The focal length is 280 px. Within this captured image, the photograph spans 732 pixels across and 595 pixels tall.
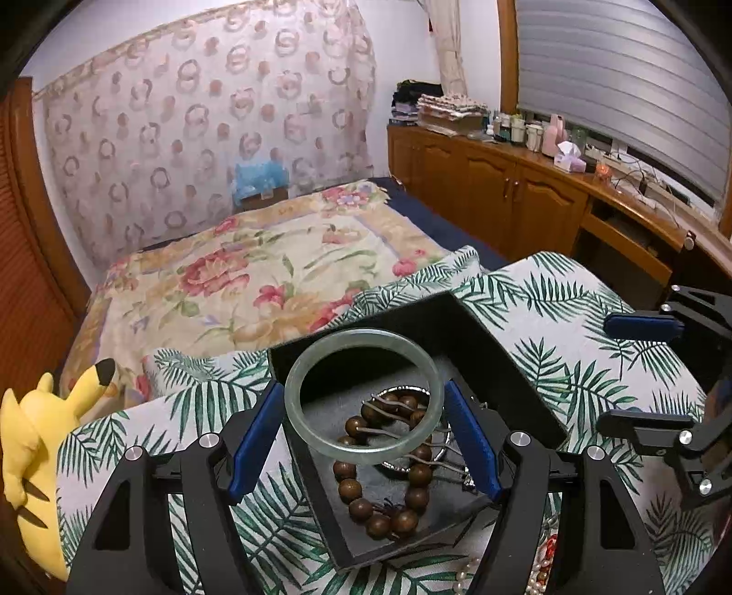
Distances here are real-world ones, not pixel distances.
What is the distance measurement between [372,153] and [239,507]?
218.7 centimetres

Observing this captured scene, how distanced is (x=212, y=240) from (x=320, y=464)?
1117 mm

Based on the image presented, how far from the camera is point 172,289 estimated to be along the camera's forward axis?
0.799m

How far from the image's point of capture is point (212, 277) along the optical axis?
82.8cm

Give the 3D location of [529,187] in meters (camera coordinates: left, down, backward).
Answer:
(-0.746, -0.564, -1.032)

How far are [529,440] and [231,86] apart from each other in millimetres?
1988

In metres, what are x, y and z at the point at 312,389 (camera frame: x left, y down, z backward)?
(0.036, 0.053, -0.186)

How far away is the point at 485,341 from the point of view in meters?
0.165

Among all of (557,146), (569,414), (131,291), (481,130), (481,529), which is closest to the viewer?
(481,529)

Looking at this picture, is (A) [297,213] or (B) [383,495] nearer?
(B) [383,495]

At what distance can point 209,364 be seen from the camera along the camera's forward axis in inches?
21.17

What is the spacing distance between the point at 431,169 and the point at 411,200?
0.645 metres

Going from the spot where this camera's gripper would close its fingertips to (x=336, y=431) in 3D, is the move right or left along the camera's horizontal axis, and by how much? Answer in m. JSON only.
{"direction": "left", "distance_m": 0.019}

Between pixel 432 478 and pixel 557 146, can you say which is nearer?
pixel 432 478

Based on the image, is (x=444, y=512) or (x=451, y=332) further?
(x=451, y=332)

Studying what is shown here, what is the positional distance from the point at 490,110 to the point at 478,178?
55.4 centimetres

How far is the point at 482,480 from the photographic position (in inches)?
2.65

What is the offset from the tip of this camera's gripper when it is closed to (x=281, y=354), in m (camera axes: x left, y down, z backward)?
(0.050, -0.010, -0.031)

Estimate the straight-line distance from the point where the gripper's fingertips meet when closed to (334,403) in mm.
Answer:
70

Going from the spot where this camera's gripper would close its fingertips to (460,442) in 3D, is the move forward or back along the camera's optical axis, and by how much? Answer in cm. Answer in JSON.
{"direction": "back", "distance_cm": 3.9}

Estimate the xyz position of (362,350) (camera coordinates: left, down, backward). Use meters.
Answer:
(0.002, 0.026, -0.185)

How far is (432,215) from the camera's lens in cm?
104.6

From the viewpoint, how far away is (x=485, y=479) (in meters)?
0.066

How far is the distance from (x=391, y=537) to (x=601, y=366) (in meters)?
0.233

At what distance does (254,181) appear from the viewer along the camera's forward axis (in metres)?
1.574

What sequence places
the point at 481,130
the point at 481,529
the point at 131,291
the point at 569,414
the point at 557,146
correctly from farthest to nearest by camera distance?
the point at 481,130, the point at 557,146, the point at 131,291, the point at 569,414, the point at 481,529

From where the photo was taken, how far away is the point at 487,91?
1.284 m
